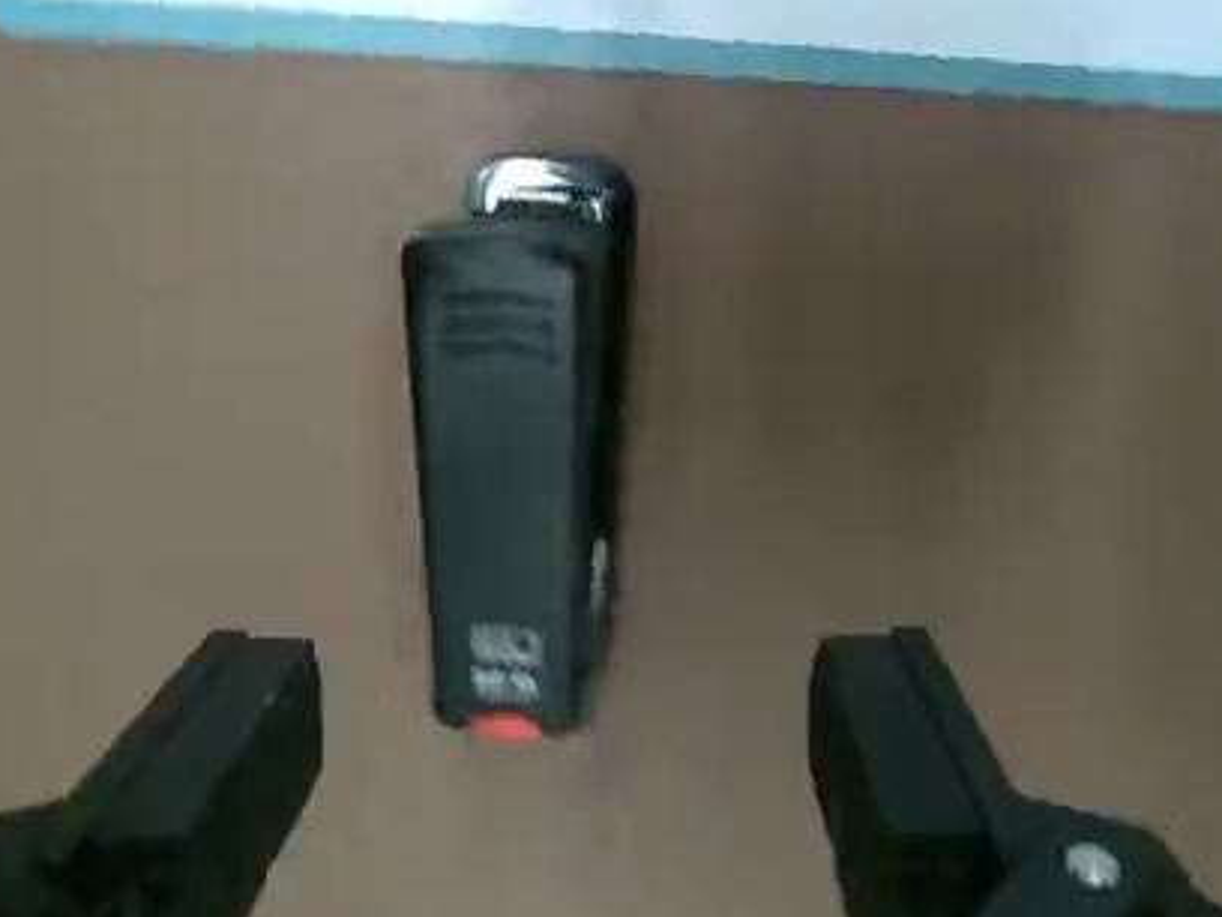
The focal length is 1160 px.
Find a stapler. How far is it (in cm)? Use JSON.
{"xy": [516, 451], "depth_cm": 21.4}
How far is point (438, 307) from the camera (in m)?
0.199
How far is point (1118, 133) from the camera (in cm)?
27.2
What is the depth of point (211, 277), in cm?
28.1
